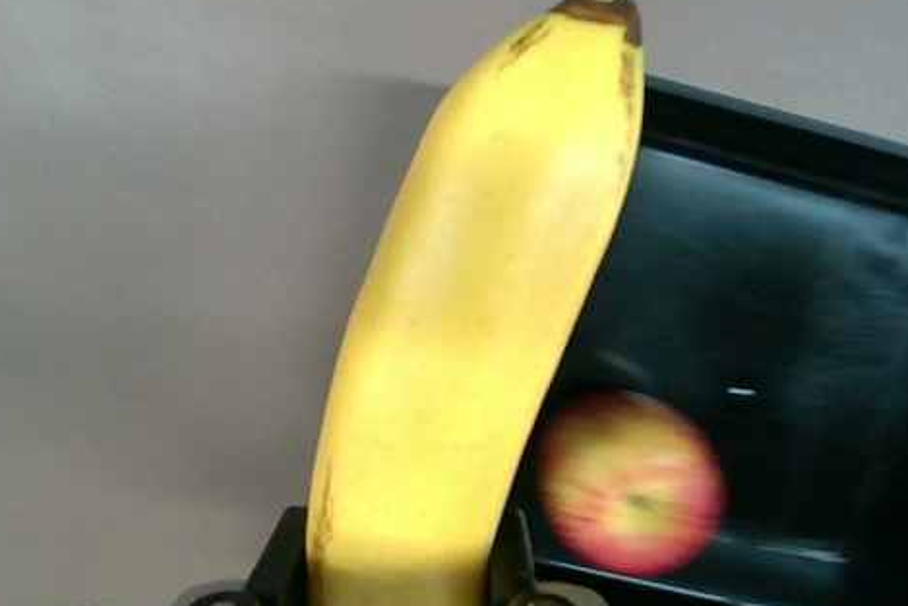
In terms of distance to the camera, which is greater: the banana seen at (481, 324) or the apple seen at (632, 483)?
The apple
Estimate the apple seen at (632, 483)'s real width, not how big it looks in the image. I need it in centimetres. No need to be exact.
8 centimetres
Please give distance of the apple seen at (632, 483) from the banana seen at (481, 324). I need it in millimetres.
208 millimetres
